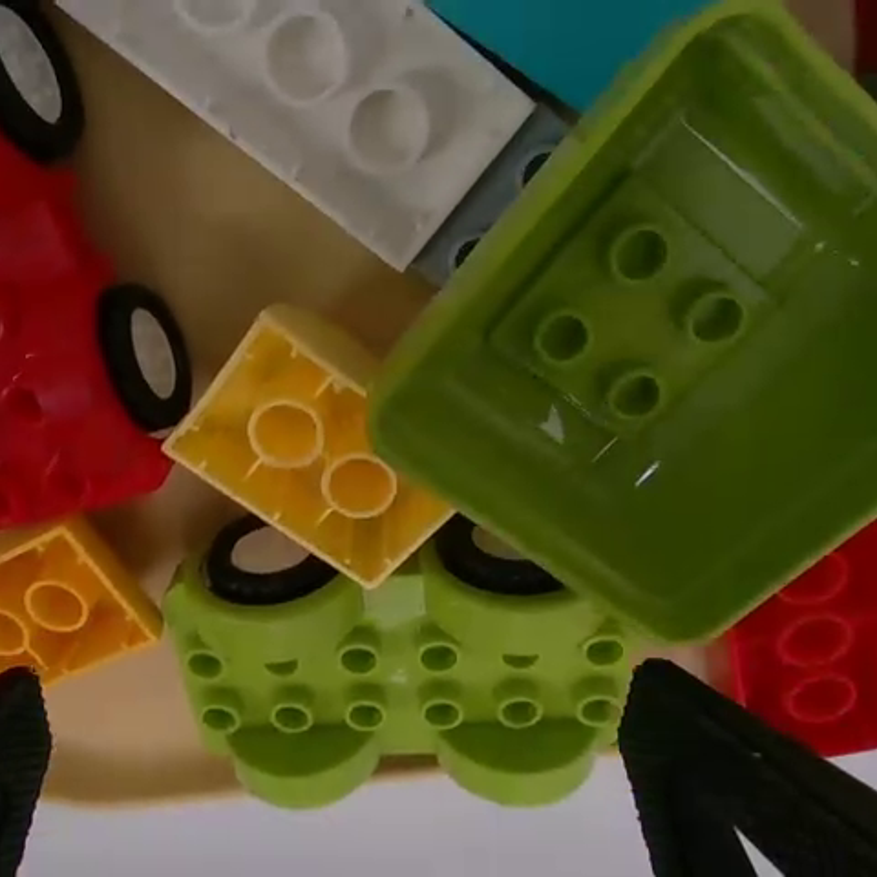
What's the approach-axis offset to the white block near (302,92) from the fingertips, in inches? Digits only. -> 2.1
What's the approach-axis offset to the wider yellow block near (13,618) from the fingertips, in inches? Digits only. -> 1.8
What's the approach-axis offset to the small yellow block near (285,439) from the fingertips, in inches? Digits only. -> 1.7
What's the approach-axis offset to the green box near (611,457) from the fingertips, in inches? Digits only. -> 1.0
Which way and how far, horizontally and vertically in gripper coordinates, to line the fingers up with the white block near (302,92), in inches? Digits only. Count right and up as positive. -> (-0.2, 2.9)
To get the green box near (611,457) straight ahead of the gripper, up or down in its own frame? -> up
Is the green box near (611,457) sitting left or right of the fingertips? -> right
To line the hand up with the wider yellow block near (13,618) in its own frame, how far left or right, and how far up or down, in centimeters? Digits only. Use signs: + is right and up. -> (-6.7, -2.4)
